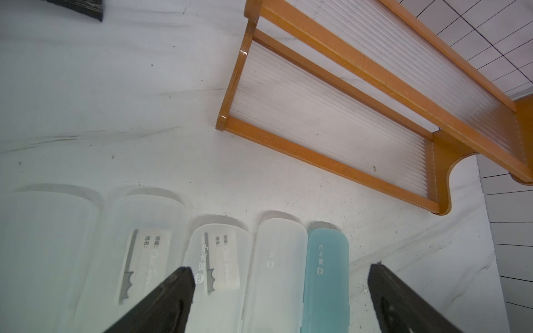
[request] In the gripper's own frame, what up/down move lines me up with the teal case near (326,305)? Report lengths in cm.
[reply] Down 19.6 cm
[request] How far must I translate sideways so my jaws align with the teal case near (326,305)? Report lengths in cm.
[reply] Right 7.4 cm
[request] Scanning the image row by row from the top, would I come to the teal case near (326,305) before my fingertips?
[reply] No
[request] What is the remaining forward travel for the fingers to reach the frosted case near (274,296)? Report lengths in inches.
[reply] 3.5 in
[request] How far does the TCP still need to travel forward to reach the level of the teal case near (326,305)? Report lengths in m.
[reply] 0.090 m
